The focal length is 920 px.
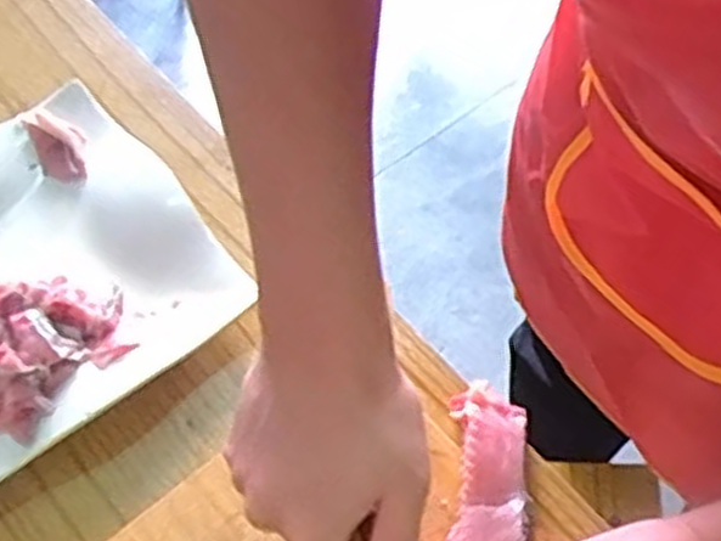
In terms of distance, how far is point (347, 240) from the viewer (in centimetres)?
39.3

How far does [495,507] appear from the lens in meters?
0.495

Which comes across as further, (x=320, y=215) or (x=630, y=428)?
(x=630, y=428)

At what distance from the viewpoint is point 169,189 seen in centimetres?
66.4

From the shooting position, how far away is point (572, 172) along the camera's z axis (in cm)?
56.6

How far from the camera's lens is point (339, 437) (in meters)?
0.380

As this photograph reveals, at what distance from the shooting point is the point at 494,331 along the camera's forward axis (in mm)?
1440

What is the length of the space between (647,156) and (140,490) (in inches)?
13.94

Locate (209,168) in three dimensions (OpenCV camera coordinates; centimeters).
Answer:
(-10.9, -7.2, 67.7)

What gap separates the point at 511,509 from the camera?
0.493 metres

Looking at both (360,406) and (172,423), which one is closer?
(360,406)

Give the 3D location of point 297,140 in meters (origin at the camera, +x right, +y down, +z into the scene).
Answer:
(-0.027, -0.054, 0.395)

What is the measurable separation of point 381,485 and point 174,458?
0.734 feet

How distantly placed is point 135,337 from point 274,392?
0.220 m

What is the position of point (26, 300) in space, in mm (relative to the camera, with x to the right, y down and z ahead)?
(-206, 20, 568)

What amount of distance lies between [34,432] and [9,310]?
0.278ft

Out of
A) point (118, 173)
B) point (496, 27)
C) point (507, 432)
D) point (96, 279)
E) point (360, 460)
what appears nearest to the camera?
point (360, 460)

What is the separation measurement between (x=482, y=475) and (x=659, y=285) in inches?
6.01

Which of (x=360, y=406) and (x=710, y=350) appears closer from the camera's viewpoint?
(x=360, y=406)

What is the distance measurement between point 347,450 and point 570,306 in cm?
38.7

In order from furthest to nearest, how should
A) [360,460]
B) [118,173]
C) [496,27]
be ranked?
[496,27] > [118,173] > [360,460]

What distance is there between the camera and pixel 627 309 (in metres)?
0.563

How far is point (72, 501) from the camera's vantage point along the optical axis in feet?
1.792
